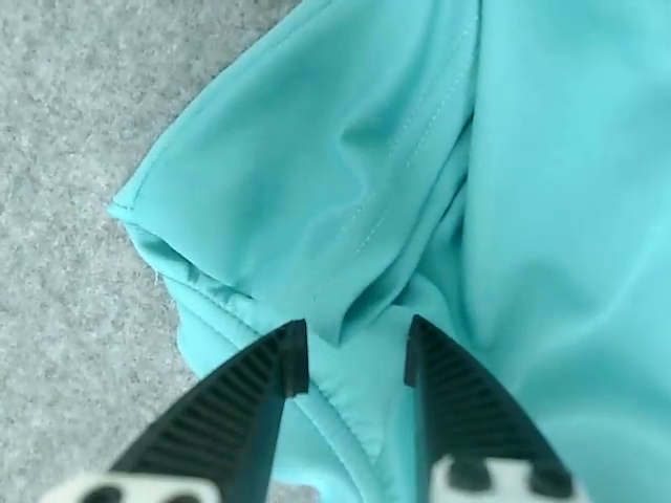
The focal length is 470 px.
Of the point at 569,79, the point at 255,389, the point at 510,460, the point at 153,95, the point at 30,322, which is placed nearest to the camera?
the point at 510,460

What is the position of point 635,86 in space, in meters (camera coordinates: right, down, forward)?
(0.084, -0.046, 0.132)

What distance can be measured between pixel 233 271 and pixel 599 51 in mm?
125

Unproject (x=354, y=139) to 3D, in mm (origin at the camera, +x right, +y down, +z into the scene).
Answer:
(7, -35, 145)

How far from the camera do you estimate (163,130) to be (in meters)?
0.170

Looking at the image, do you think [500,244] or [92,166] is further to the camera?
[92,166]

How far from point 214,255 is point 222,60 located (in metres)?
0.068

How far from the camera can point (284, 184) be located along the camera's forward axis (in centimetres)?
14.9

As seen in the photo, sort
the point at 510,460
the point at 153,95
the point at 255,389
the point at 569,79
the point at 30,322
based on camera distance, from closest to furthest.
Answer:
the point at 510,460, the point at 255,389, the point at 569,79, the point at 153,95, the point at 30,322

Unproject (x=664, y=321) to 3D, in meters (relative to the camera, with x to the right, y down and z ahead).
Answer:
(0.096, 0.020, 0.137)

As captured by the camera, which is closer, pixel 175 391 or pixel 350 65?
pixel 350 65

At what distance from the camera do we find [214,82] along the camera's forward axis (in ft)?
0.476

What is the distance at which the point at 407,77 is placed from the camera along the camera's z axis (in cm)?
14.1

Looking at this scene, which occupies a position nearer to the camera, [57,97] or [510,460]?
[510,460]

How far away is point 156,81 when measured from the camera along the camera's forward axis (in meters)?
0.168

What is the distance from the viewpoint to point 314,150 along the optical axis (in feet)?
0.485

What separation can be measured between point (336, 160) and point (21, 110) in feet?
0.412

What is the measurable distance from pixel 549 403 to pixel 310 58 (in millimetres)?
126

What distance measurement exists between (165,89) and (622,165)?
0.489 ft

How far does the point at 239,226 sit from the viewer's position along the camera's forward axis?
150 mm

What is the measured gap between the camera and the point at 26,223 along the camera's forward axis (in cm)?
18.7

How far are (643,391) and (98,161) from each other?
0.648ft

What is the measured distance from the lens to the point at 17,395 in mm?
200
